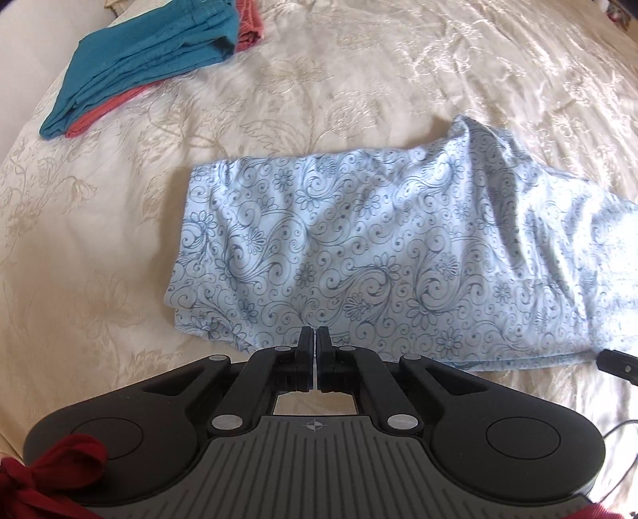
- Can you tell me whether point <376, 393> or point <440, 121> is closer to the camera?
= point <376, 393>
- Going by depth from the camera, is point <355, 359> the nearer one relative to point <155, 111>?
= Yes
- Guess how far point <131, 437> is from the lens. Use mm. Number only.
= 48
